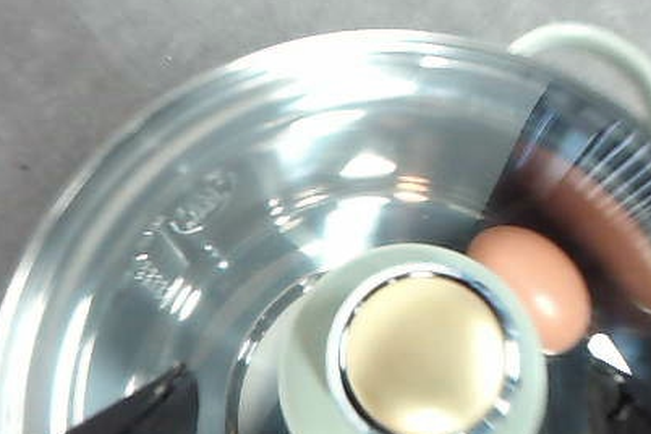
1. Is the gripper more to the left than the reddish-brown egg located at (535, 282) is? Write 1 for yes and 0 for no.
1
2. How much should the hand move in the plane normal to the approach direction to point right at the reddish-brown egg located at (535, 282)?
56 millimeters right, 47 millimeters down
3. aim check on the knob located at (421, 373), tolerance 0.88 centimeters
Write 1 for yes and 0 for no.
0
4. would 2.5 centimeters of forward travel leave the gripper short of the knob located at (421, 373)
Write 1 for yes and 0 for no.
1
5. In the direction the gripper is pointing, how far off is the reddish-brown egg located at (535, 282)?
150 millimeters
